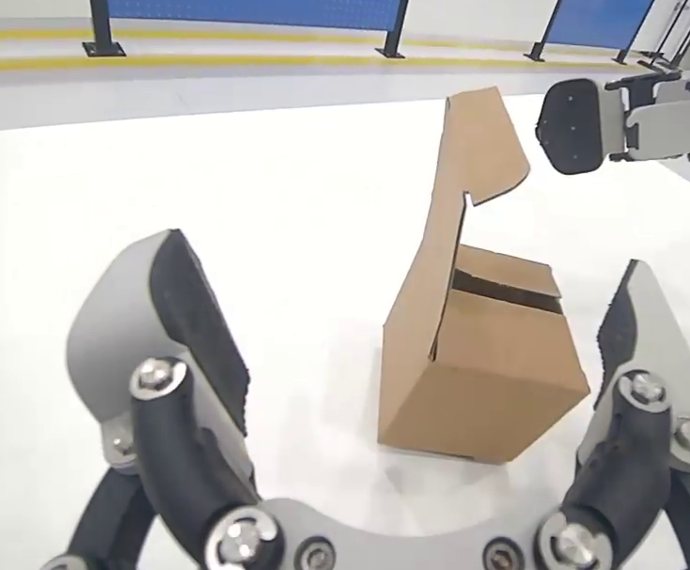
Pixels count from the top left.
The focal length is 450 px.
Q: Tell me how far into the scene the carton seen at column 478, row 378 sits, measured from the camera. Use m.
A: 0.198 metres from the camera.
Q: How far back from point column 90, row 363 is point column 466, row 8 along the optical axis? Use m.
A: Point column 466, row 8 is 2.527 metres farther back.
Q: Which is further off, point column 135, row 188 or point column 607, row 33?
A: Point column 607, row 33, by depth.
